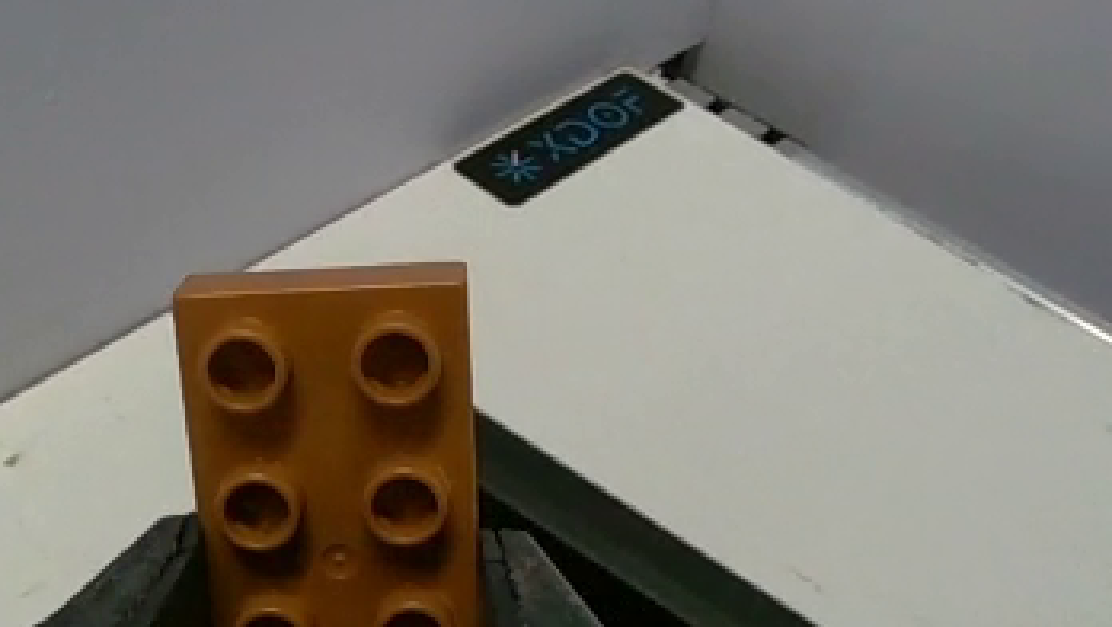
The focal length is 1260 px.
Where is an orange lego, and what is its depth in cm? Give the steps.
Location: (327, 379)
Edge pixels: (205, 538), (473, 524)
Size in the image = sqrt((473 - 205)^2 + (538 - 524)^2) = 268 px
True size ≈ 3.0 cm
Distance = focal length * true size / size in the image = 1260 * 3.0 / 268 = 14.1 cm
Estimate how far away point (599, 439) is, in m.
0.402
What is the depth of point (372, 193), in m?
0.472
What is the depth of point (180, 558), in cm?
13.1
